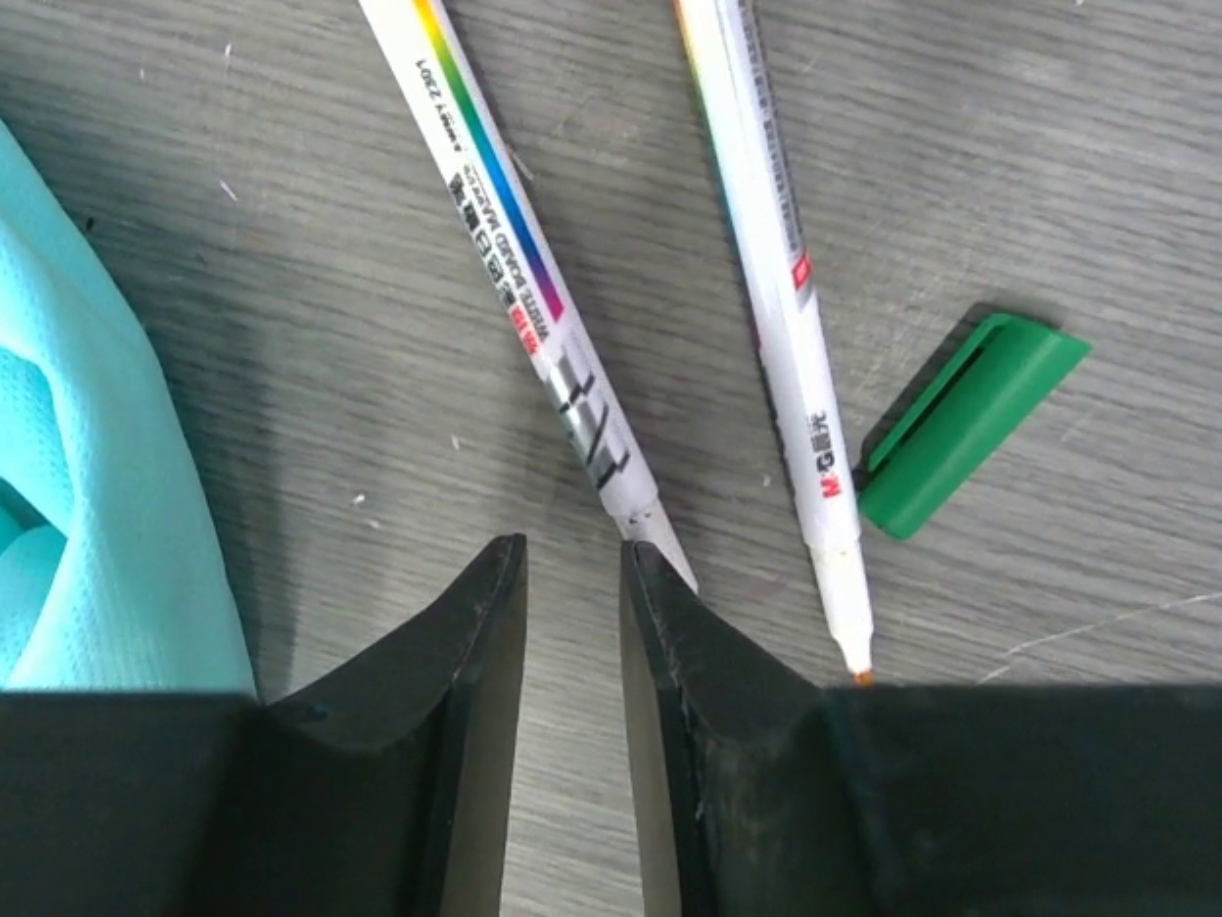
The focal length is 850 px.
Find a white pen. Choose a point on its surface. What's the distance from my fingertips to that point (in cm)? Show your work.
Where the fingertips would meet: pixel (567, 560), depth ≈ 14.9 cm
White pen: pixel (574, 396), depth ≈ 14.1 cm
Ahead = object depth - fingertip depth = 14.1 - 14.9 = -0.8 cm
Right of the fingertips ≈ 0.1 cm
Down from the fingertips ≈ -2.8 cm
Distance = √(ahead² + right² + down²) = √((-0.8)² + 0.1² + (-2.8)²) = 2.9 cm
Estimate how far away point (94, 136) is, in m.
0.140
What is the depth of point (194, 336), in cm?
15.2
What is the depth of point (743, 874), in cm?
5.6
